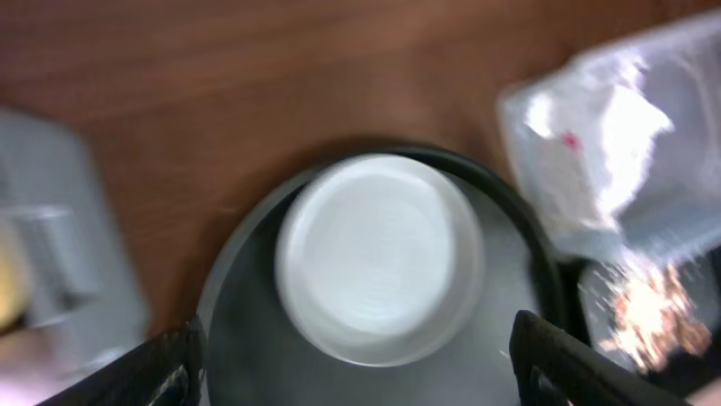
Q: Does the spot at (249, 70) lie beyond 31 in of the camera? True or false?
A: False.
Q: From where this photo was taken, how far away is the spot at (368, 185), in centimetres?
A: 34.1
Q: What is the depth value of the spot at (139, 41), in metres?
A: 0.298
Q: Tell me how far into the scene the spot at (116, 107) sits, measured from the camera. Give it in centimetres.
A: 29.3
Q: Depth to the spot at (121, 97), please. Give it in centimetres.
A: 29.4
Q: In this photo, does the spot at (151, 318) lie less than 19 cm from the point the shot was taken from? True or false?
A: False.
